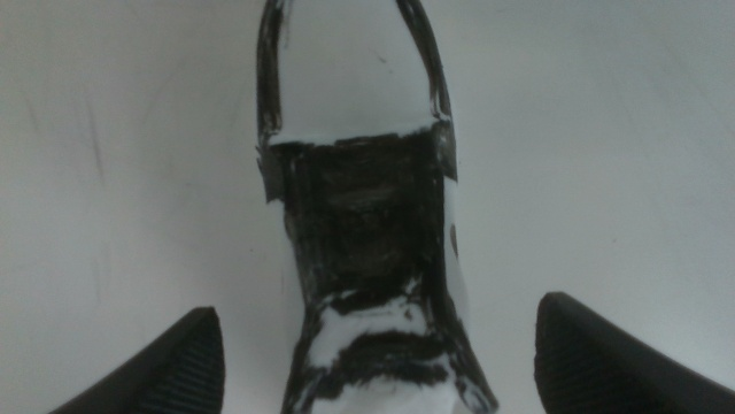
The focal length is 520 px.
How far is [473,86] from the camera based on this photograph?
0.158 m

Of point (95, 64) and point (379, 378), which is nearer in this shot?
point (379, 378)

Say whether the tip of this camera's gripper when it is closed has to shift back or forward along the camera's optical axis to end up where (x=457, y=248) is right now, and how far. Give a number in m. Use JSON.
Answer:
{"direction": "forward", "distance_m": 0.047}

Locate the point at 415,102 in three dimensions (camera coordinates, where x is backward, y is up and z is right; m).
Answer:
(-0.119, 0.024, 0.010)

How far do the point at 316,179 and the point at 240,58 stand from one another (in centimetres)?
6.0

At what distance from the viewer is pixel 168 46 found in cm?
15.3

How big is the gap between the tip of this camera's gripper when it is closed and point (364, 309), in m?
0.014

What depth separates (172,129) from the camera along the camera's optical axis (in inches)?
6.18

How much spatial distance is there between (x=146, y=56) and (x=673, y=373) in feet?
0.498

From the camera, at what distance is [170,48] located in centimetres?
15.3

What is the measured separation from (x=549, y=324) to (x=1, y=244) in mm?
162

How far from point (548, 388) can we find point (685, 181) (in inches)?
3.62

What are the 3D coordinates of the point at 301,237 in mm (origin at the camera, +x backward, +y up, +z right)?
(-114, -6, -16)

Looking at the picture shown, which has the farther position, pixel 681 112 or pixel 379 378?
pixel 681 112

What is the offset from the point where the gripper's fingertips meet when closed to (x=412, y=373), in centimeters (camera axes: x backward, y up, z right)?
(1.5, -0.4, 0.4)

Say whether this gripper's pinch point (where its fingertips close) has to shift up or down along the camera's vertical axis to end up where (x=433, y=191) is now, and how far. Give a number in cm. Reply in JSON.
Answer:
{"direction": "up", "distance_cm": 3.3}

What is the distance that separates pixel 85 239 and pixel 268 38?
9.0 centimetres

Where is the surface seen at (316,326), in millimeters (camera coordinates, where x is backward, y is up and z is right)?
(-108, -24, -12)

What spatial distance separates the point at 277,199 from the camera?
0.122m

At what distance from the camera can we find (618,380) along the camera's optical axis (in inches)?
3.43

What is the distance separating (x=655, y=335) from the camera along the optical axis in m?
0.173

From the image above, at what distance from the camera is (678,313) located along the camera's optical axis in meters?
0.172

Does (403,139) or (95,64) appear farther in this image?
(95,64)

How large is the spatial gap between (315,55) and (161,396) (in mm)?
77

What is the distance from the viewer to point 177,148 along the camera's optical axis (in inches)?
6.22
